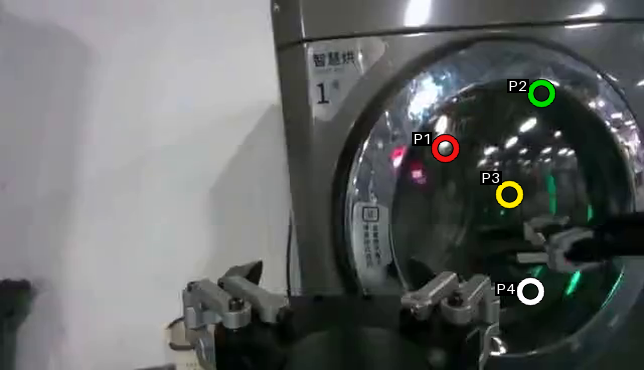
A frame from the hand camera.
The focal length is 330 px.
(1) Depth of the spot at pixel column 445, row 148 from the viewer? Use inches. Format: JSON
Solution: {"estimate_in": 22.3}
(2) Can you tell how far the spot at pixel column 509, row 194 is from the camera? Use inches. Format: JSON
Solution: {"estimate_in": 22.3}
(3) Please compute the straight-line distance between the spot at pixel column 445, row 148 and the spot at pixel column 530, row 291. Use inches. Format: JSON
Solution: {"estimate_in": 11.0}
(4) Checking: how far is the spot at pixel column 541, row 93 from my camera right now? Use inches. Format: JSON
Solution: {"estimate_in": 21.0}
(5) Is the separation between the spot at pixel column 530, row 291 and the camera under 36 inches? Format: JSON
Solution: {"estimate": true}
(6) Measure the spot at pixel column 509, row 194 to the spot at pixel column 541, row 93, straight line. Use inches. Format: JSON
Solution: {"estimate_in": 6.8}
